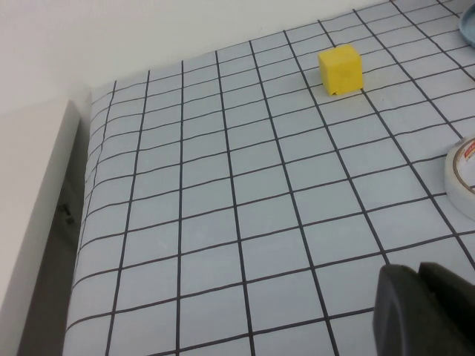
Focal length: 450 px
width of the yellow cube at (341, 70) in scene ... 4.1 cm
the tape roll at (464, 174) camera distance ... 33.9 cm
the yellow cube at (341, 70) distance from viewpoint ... 44.8 cm
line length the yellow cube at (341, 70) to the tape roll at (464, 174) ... 16.5 cm
